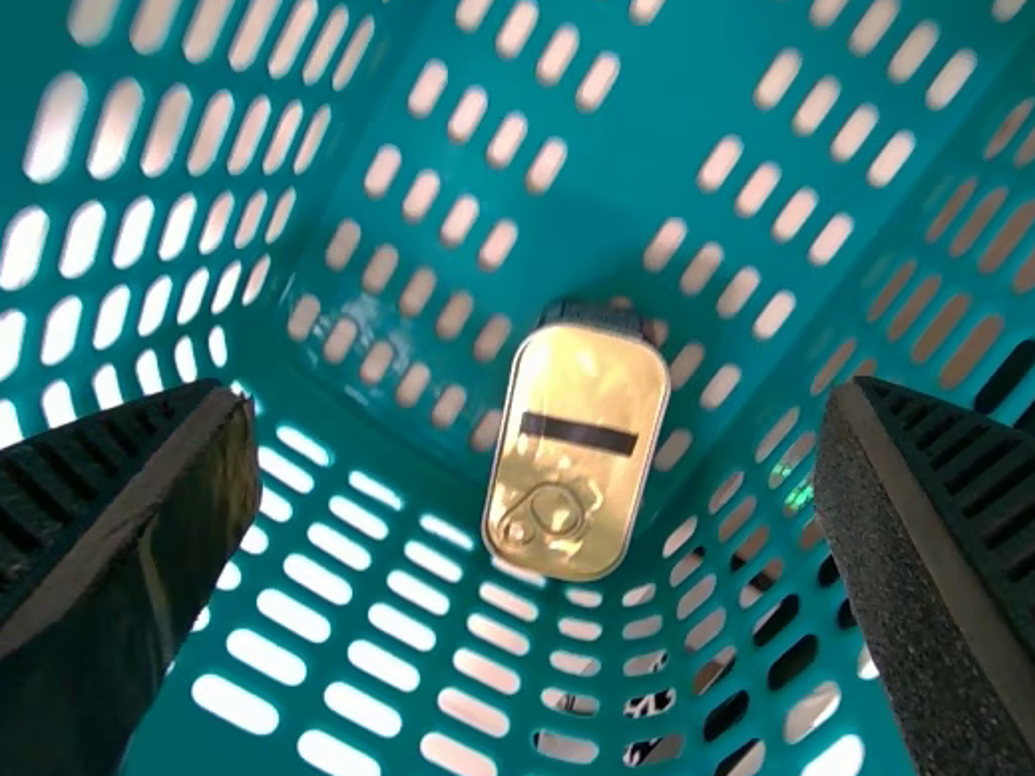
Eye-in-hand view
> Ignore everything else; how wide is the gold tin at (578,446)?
0.056 m
